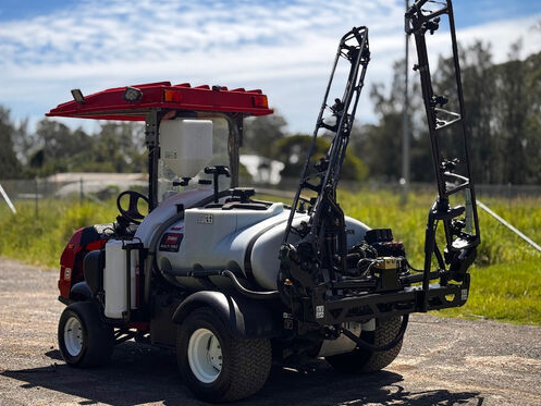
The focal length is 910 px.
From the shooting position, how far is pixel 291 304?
719 cm

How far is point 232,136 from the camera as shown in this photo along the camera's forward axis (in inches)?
372

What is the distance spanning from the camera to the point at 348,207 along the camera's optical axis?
27.1 metres

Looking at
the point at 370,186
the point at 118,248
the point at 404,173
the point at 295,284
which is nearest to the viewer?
the point at 295,284

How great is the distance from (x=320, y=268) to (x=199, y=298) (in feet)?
3.61

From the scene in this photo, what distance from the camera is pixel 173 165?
29.1ft

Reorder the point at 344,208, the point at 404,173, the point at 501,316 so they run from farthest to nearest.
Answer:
the point at 404,173
the point at 344,208
the point at 501,316

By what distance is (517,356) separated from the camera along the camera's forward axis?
9597mm

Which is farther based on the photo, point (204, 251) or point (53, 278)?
point (53, 278)

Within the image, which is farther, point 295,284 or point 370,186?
point 370,186

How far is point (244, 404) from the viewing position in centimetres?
761

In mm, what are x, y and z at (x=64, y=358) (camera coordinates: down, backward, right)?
(1582, -9185, -2091)

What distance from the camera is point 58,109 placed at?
9556 millimetres

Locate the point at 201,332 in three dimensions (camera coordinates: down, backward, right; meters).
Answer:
(1.11, -7.76, -0.59)

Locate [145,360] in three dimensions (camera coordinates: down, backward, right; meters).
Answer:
(1.67, -9.60, -1.33)

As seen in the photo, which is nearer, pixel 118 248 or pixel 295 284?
pixel 295 284

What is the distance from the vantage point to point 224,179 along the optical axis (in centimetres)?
922

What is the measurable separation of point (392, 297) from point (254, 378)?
4.42 feet

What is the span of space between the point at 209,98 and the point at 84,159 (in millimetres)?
53493

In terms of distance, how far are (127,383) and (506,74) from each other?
169 feet

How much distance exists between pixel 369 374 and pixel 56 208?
1828 centimetres

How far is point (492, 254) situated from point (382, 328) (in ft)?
27.6

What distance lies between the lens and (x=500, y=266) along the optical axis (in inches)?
630
